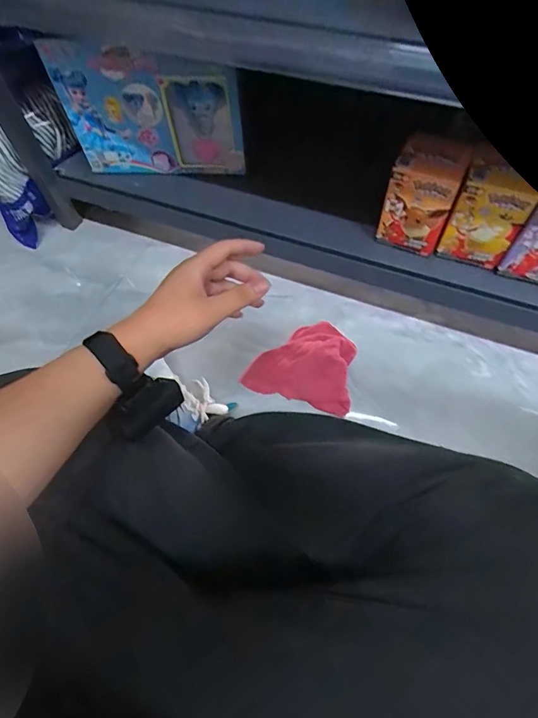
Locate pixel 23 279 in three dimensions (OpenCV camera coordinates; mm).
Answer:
(-460, -150, 768)

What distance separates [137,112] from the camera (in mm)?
631

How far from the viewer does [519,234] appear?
1.673 ft

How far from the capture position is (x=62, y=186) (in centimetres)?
72.0

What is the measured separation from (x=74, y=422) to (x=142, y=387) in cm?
6.3

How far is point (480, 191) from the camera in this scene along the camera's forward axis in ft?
1.60

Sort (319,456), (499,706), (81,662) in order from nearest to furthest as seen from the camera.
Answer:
(499,706) < (81,662) < (319,456)

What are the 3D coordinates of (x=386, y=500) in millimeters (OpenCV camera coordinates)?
(105, 126, 365)

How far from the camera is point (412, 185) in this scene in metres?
0.51

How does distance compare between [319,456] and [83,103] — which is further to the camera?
[83,103]

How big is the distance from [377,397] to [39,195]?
0.68 meters

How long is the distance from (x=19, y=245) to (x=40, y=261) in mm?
84

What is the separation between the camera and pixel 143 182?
738 mm

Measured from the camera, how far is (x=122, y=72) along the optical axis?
0.58 meters

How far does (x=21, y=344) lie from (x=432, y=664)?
2.410 ft

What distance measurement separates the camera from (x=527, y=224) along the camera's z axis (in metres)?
0.49

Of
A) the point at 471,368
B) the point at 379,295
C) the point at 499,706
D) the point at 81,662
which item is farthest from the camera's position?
the point at 379,295

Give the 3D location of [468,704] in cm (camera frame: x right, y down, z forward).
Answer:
(14.5, 25.0, 29.7)

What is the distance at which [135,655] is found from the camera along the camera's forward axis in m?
0.34

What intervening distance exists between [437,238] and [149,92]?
47.3cm

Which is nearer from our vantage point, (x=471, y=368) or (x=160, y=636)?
(x=160, y=636)

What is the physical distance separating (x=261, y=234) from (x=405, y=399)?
324 mm

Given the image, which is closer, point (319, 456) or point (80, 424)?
point (80, 424)
